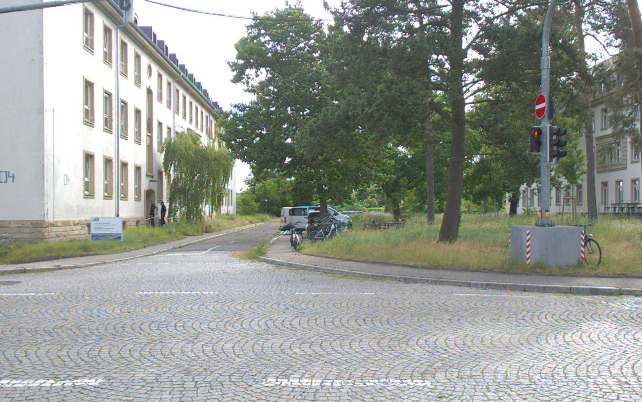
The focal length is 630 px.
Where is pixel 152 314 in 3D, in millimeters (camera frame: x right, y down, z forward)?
(-2482, 1594, 9311)

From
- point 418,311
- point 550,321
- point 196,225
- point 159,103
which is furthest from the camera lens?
point 159,103

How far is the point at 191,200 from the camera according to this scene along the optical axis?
151ft

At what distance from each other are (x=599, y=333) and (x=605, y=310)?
1.82m

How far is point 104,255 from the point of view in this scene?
23303mm

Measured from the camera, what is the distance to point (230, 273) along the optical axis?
1588 cm

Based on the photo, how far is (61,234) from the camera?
28.2 meters

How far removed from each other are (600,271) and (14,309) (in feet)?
39.9

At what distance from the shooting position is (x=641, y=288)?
1249 cm

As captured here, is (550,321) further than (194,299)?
No

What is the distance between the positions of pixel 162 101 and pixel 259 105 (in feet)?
44.9

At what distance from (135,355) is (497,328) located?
447 cm

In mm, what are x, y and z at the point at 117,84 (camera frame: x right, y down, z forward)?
(-11644, -6336, 36396)

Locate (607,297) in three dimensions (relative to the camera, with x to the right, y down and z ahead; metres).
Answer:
(5.24, 1.69, 11.48)

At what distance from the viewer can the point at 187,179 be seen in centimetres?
4755

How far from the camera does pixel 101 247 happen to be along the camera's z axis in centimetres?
2400

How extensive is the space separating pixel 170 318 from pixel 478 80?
15849 mm

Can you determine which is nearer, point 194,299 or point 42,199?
point 194,299

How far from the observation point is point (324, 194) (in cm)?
3574

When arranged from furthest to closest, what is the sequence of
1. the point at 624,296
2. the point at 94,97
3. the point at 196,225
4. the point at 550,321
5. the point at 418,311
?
the point at 196,225
the point at 94,97
the point at 624,296
the point at 418,311
the point at 550,321

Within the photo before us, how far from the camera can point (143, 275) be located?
50.1 ft

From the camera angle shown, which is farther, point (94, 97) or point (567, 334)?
point (94, 97)

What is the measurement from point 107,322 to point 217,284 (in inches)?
192
